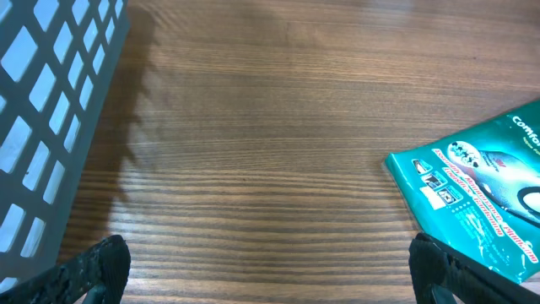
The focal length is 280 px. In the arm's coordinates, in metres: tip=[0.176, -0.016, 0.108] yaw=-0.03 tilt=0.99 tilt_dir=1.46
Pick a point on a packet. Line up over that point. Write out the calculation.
Packet: at (467, 176)
Going straight down, the gripper lands at: (248, 281)
Error right in the picture ≈ 0.199 m
Error up in the picture ≈ 0.090 m
Picture right, in the arm's axes = (cos(yaw), sin(yaw)) = (cos(-0.03), sin(-0.03)) = (1.000, -0.030)
Picture up, in the arm's axes = (-sin(yaw), cos(yaw)) = (0.030, 1.000)
Move = error right × picture right + error up × picture up = 0.199 × (1.000, -0.030) + 0.090 × (0.030, 1.000) = (0.202, 0.084) m
Goal = tip + move = (0.176, -0.016) + (0.202, 0.084) = (0.378, 0.068) m
Length of the move = √(0.202² + 0.084²) = 0.219 m
Already lined up (within 0.02 m)? 0.219 ≥ 0.02, so no
